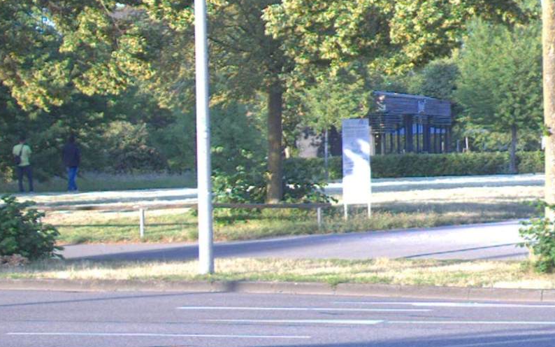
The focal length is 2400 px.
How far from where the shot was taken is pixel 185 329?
75.9 ft

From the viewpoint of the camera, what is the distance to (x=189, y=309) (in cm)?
2728

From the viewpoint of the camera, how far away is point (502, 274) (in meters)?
31.2

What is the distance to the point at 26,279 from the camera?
3338 centimetres

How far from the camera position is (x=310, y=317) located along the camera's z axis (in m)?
25.3

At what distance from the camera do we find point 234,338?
72.3 ft

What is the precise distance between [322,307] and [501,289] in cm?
284

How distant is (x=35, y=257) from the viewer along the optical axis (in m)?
36.1

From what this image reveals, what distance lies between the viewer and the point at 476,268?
33.4 m

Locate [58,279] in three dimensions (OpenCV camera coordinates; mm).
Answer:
(-3016, 1448, 33164)

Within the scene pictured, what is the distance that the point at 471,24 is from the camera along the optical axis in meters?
31.4

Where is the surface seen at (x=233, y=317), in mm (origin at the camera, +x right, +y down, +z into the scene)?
(-468, 1526, 25613)

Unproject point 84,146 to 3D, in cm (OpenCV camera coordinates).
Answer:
(-575, -79, 7215)
